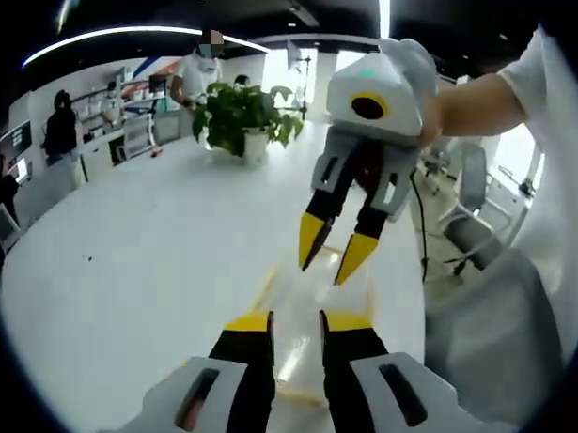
Looking through the camera, the spot at pixel (276, 73) is about 463.2 centimeters away.
Measured from the camera, the closer of the spot at pixel (402, 195) and the spot at pixel (342, 240) is the spot at pixel (402, 195).
Relative to the camera, the white table at (132, 264) sits at a depth of 26.4 centimeters.
From the lens, the potted plant at (243, 114) is about 52.5 centimeters away.
Along the camera's viewing axis, the spot at pixel (188, 307) is 22.5 centimeters out.
In terms of distance to the camera, between the spot at pixel (440, 281) and the spot at pixel (389, 151) the larger belongs to the spot at pixel (440, 281).
In camera coordinates, the spot at pixel (287, 176) has a depth of 59.1 centimeters.
